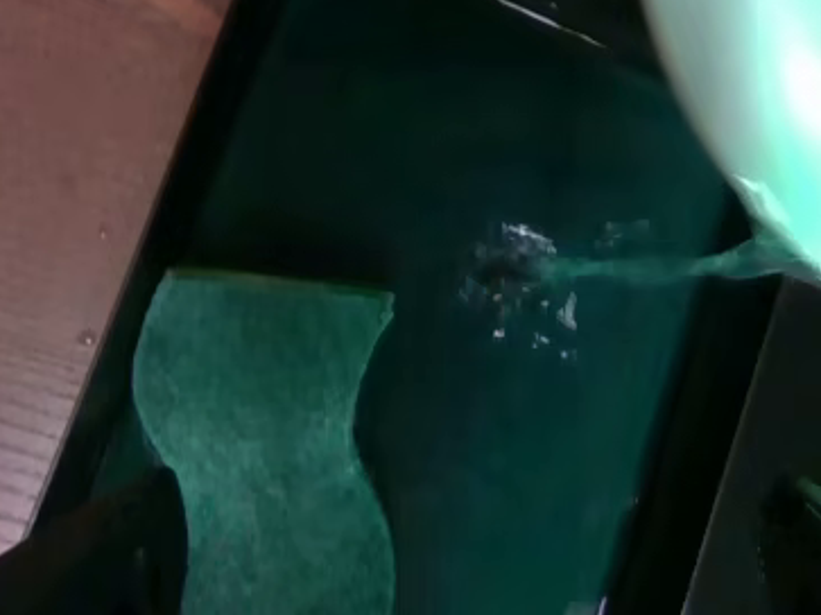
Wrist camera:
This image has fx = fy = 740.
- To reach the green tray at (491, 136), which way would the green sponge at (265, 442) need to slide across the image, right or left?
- right
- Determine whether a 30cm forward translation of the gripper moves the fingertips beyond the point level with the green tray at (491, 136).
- yes
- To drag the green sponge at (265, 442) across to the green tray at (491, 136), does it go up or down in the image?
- up
